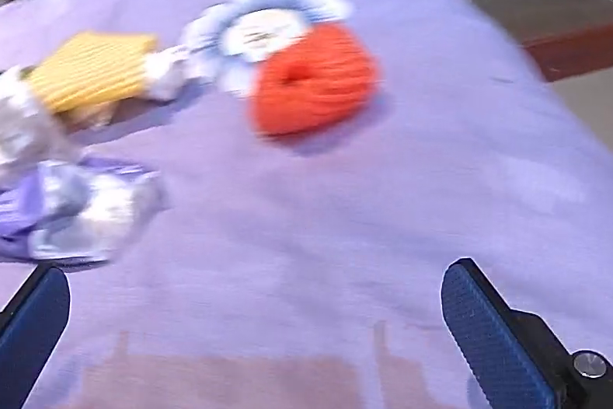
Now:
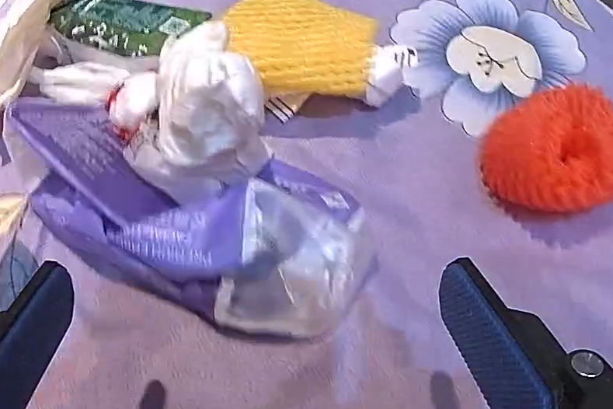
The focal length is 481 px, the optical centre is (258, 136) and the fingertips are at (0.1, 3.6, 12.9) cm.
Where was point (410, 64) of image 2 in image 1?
[195, 61]
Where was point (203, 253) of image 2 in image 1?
[20, 214]
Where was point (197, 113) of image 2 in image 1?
out of view
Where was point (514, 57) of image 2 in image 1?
[284, 25]
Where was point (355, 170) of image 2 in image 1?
[155, 149]
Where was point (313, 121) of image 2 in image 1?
[123, 124]
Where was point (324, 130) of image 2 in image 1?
[131, 128]
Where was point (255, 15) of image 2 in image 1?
[59, 60]
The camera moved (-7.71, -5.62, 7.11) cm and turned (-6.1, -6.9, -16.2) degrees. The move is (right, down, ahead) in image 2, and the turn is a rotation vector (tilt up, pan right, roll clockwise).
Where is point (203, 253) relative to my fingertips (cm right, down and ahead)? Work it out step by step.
Same point in image 1: (20, 214)
Lens distortion: significant, but it mostly cancels in the depth
Corrected for the turn = (20, 214) rotated by (6.1, 6.9, 16.2) degrees = (84, 103)
Shift in y = 103 - 253 = -150 px
Pixels from centre = 103 - 136 = -33 px
Depth = (focal length · move down - pixels from centre · move ahead) / shift = (481 · (-5.62) - (-33) · 7.11) / (-150) = (-2703.22 - (-234.63)) / (-150) = -2468.59 / (-150) = 16.5 cm
Right of the camera = (x - centre x) · depth / focal length = (203 - 258) · 16.5 / 481 = -1.9 cm
Down from the camera = (y - centre y) · depth / focal length = (253 - 136) · 16.5 / 481 = 4.0 cm
From the fingertips = (right, down, depth) - fingertips = (-1.9, 4.0, 16.5) - (0.1, 3.6, 12.9) = (-2.0, 0.4, 3.6) cm
Would the fingertips close on that exact spot? no
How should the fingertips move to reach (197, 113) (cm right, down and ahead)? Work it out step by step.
Same point in image 1: out of view, so can't triangulate
Depth ≈ 17.3 cm
Right of the camera = (x - centre x) · depth / focal length = (197 - 258) · 17.3 / 481 = -2.2 cm
Down from the camera = (y - centre y) · depth / focal length = (113 - 136) · 17.3 / 481 = -0.8 cm
From the fingertips = (right, down, depth) - fingertips = (-2.2, -0.8, 17.3) - (0.1, 3.6, 12.9) = (-2.3, -4.4, 4.4) cm
Would the fingertips close on that exact spot? no
